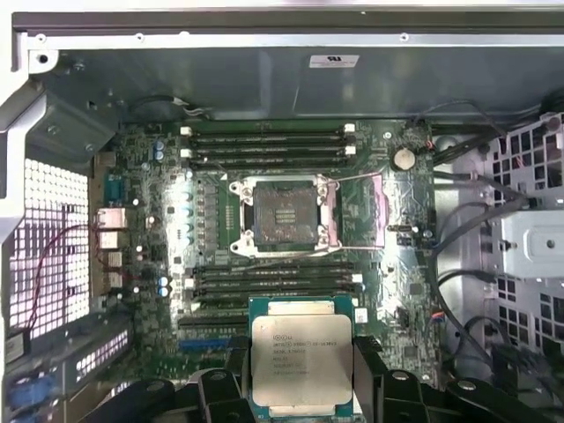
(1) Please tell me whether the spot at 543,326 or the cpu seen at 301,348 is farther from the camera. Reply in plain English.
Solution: In terms of distance to the camera, between the spot at 543,326 and the cpu seen at 301,348 the larger belongs to the spot at 543,326.
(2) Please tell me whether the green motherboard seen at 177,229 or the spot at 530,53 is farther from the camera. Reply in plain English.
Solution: In terms of distance to the camera, between the green motherboard seen at 177,229 and the spot at 530,53 the larger belongs to the green motherboard seen at 177,229.
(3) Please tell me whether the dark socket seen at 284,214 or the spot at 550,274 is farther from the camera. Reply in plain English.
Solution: In terms of distance to the camera, between the dark socket seen at 284,214 and the spot at 550,274 the larger belongs to the dark socket seen at 284,214.
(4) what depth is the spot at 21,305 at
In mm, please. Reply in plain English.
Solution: The spot at 21,305 appears at a camera distance of 201 millimeters.
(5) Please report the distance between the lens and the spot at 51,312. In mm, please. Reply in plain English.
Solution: Measured from the camera, the spot at 51,312 is 234 millimeters away.
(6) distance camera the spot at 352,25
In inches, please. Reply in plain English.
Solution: In this image, the depth of the spot at 352,25 is roughly 7 inches.
